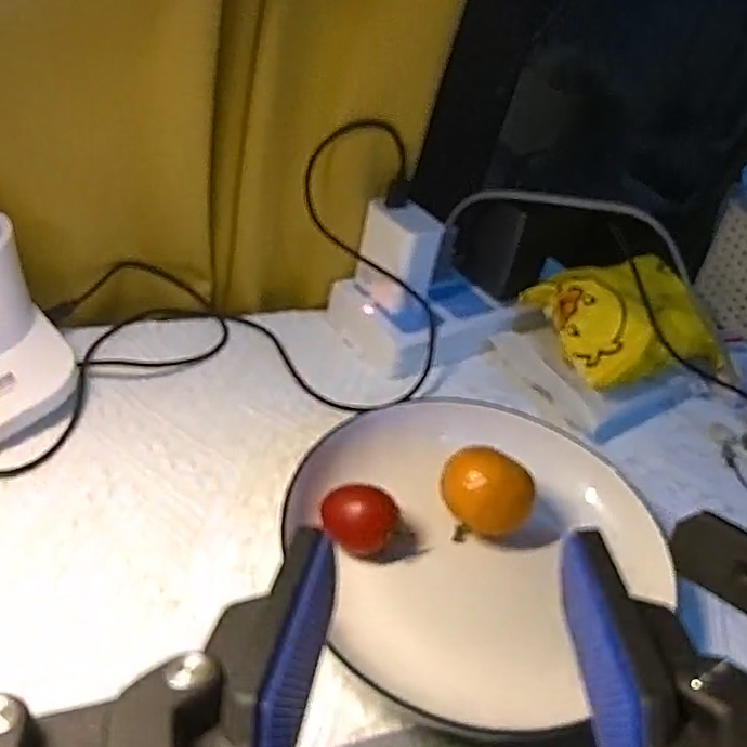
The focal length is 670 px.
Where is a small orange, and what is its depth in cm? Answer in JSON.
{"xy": [486, 487], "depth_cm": 28.4}
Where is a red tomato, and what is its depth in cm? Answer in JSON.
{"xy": [359, 516], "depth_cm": 27.1}
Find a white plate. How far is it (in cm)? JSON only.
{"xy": [449, 629], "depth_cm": 26.4}
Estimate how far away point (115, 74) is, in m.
0.256
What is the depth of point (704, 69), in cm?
56.7
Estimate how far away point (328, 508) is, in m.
0.273
